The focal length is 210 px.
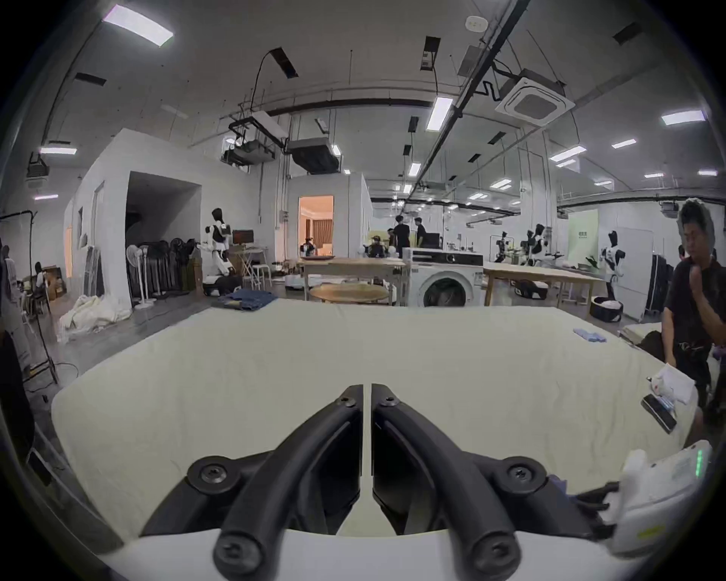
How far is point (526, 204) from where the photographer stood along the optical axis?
5115 mm

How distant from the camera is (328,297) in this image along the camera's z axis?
5.746 feet

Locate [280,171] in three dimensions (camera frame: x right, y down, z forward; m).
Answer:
(-2.431, -3.499, 5.410)

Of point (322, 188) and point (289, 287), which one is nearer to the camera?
point (289, 287)

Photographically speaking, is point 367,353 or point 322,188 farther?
point 322,188

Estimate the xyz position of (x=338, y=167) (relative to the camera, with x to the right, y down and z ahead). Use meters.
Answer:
(-0.741, -3.726, 5.784)

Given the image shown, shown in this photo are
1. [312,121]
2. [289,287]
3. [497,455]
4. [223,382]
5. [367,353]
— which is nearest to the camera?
[497,455]

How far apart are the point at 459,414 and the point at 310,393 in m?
0.295

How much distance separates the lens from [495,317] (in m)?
0.882

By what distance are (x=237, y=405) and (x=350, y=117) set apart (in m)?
7.814

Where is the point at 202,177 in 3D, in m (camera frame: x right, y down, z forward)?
(-3.592, -2.532, 3.481)

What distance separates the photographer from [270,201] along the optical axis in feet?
17.909

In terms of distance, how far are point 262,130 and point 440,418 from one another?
18.319 feet

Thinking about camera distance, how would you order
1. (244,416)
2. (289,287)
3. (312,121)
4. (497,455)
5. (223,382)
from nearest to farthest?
1. (497,455)
2. (244,416)
3. (223,382)
4. (289,287)
5. (312,121)

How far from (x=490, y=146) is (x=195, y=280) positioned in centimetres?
1064.2

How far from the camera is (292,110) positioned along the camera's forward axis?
3100 millimetres

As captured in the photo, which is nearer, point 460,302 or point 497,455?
point 497,455

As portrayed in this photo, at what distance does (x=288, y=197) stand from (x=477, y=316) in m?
6.680

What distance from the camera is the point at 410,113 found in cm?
514.4

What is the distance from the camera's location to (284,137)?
12.817ft

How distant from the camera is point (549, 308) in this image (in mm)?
1027

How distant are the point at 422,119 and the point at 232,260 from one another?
7.042 meters

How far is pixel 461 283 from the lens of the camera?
1.528 metres
